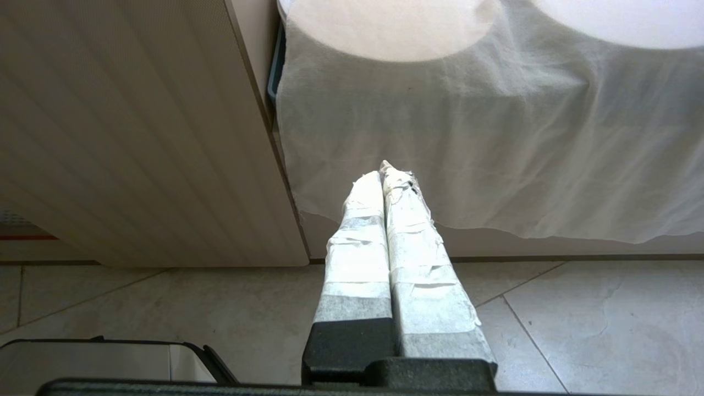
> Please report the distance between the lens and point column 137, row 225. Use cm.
Approx. 54.3 cm.
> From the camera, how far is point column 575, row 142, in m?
Approx. 0.386 m.
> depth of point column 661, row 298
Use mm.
Approx. 668 mm.
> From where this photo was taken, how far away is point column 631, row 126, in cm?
Approx. 37.7 cm.
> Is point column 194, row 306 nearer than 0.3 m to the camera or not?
No.
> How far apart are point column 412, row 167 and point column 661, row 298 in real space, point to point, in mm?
Approx. 623 mm.
